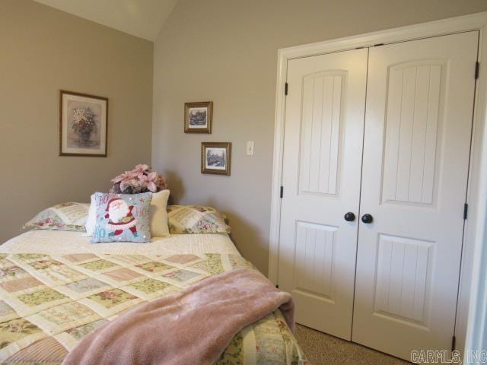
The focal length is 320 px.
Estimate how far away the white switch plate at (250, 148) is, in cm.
255.1
